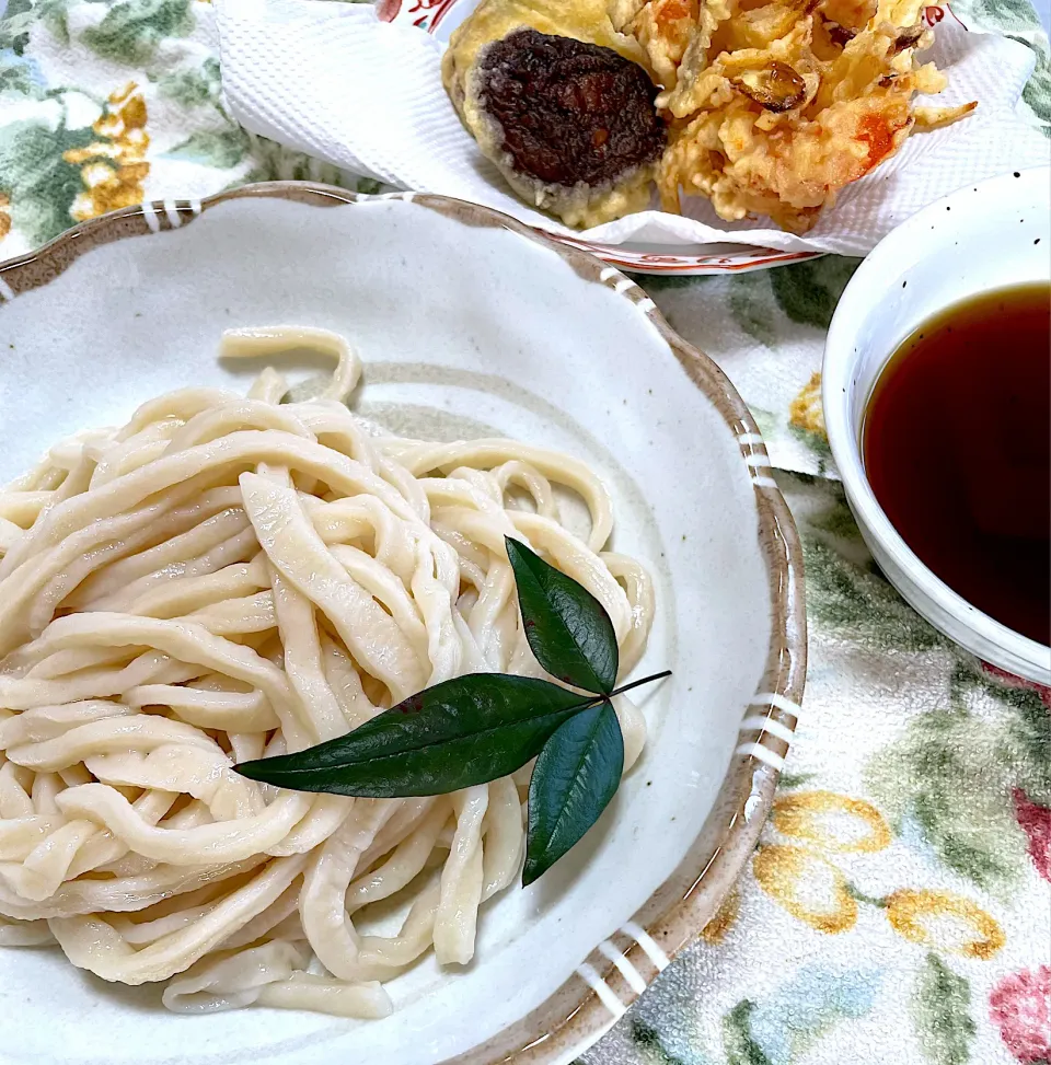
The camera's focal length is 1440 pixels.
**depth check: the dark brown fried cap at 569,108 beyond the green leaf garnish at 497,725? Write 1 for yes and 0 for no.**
1

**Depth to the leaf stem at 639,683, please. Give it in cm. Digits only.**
31.4

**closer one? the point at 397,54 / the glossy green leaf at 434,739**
glossy green leaf at 434,739

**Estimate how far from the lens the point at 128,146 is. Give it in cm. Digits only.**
45.5

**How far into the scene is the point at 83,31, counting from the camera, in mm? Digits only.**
469

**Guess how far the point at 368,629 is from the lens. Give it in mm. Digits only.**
319

